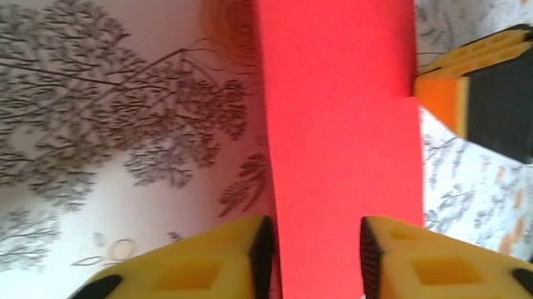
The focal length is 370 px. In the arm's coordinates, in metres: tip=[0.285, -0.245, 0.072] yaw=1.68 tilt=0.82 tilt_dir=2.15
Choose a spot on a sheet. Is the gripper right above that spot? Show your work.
Sheet: pixel (335, 106)
Where the gripper would land: (206, 178)
Error right in the image ≈ 0.065 m
Error up in the image ≈ 0.019 m
Image right, in the arm's axes = (cos(yaw), sin(yaw)) = (cos(1.68), sin(1.68)) = (-0.109, 0.994)
Image up, in the arm's axes = (-sin(yaw), cos(yaw)) = (-0.994, -0.109)
Move = error right × image right + error up × image up = 0.065 × (-0.109, 0.994) + 0.019 × (-0.994, -0.109) = (-0.026, 0.063) m
Goal = tip + move = (0.285, -0.245) + (-0.026, 0.063) = (0.259, -0.182) m
Length of the move = √((-0.026)² + 0.063²) = 0.068 m
Lined up (within 0.02 m)? 0.068 ≥ 0.02, so no
